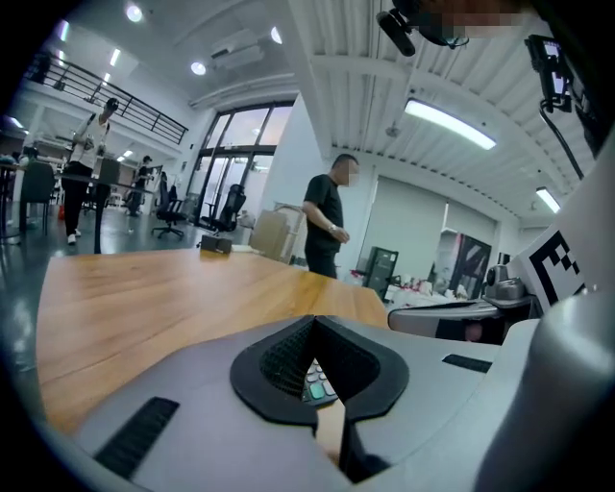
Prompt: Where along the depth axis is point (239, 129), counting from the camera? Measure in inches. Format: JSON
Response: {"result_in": 138}

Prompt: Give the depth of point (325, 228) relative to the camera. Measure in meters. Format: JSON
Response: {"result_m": 0.97}

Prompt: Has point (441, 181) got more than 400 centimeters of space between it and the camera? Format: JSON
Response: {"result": false}

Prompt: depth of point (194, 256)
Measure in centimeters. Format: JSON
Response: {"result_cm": 57}

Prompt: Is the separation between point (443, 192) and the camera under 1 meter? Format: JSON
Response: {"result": false}

